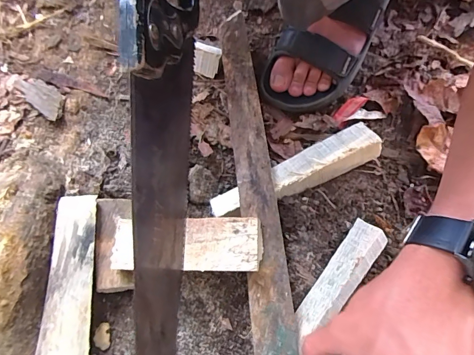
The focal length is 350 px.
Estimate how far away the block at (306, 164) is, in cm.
42.5
